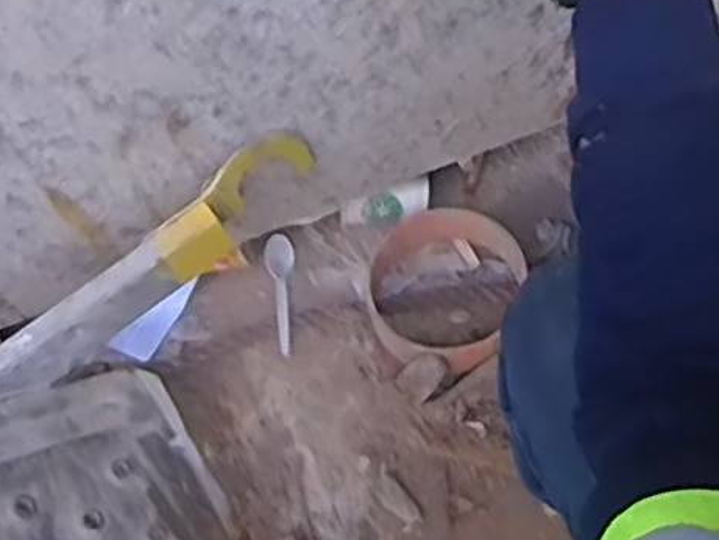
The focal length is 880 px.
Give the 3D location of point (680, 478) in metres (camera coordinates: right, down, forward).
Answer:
(0.120, 0.078, 0.326)

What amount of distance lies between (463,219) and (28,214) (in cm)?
43.6

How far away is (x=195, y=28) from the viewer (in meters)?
0.583

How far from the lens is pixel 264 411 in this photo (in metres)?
0.905

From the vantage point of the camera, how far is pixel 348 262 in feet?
3.178

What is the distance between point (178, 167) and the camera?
28.34 inches

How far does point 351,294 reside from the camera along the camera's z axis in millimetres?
950

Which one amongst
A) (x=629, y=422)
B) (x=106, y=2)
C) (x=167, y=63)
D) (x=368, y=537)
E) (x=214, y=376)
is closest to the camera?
(x=629, y=422)

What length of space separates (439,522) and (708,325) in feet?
1.786

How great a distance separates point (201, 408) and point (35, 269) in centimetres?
22.1

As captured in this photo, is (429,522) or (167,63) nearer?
(167,63)

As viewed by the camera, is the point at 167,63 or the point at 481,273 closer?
the point at 167,63

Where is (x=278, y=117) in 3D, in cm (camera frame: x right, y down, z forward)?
(-6.4, -12.0, 70.3)

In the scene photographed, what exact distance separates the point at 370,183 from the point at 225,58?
27.8 centimetres

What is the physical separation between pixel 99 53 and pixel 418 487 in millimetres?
503

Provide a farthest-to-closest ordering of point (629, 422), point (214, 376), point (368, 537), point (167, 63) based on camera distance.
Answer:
point (214, 376)
point (368, 537)
point (167, 63)
point (629, 422)

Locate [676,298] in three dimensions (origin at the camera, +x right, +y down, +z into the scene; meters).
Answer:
(0.128, 0.012, 0.352)

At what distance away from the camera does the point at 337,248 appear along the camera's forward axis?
3.212 ft

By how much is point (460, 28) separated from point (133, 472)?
0.438 m

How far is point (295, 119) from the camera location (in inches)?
28.01

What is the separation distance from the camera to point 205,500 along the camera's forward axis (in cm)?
73.4

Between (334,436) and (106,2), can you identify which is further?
(334,436)

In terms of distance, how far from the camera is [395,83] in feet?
2.356
